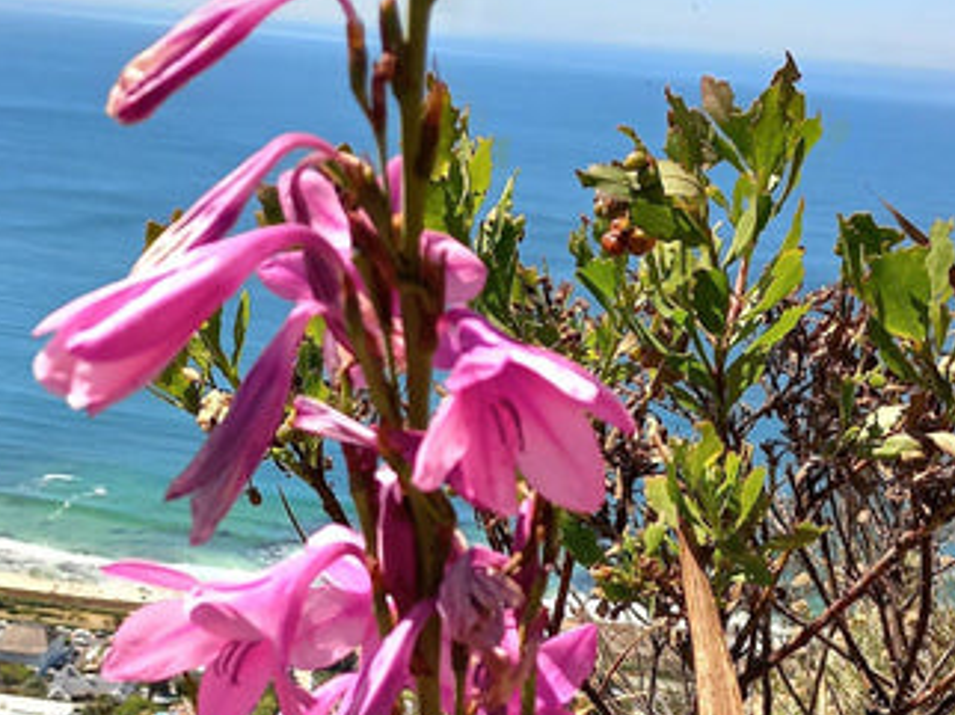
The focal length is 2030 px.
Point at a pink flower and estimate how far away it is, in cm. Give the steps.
Position in the image: (152, 312)
Edges: (40, 381), (303, 226)
Span in pixels = sqrt((303 - 40)**2 + (381 - 226)**2) = 305 px
Actual span ~ 8.3 cm
Distance from the camera = focal length * actual span / span in pixels = 2030 * 8.3 / 305 = 55.2 cm
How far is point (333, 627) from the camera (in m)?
0.628
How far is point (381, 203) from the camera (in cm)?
55.0
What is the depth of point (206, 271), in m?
0.551
